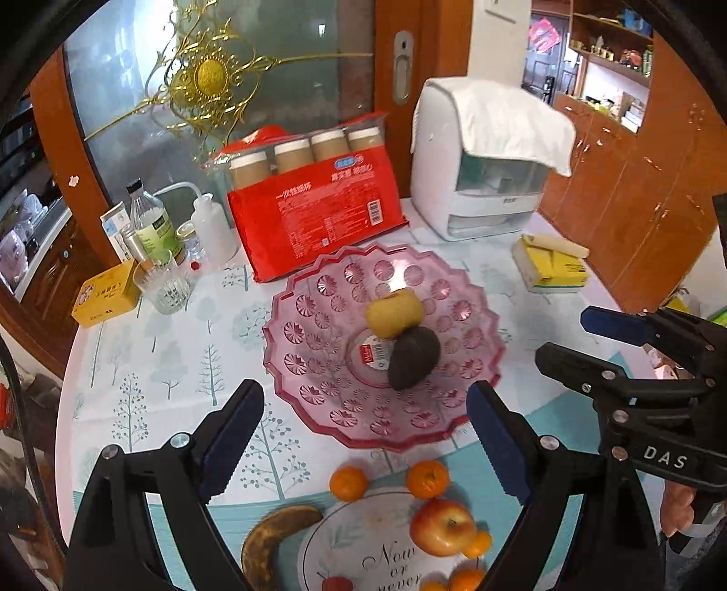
When you look at this photo, can you tell me which of the two, the browned banana @ column 273, row 541 or the pink scalloped plastic dish @ column 318, row 364, is positioned farther away from the camera that took it? The pink scalloped plastic dish.
the depth at the dark brown avocado @ column 415, row 359? About 12.0 inches.
How far away from the viewer does the spot at pixel column 533, row 420 sit? About 11.8 inches.
depth check: the red-yellow apple @ column 443, row 528 vs the yellow-green kiwi @ column 394, row 315, which is farther The yellow-green kiwi.
How far off is the spot at pixel column 250, row 179 from whoever took this picture? About 13.4 inches.
please estimate depth for the tree-print tablecloth @ column 159, row 364 About 13.6 inches.
Give an estimate of the distance between the browned banana @ column 273, row 541 and the dark brown avocado @ column 415, row 359. About 10.1 inches.
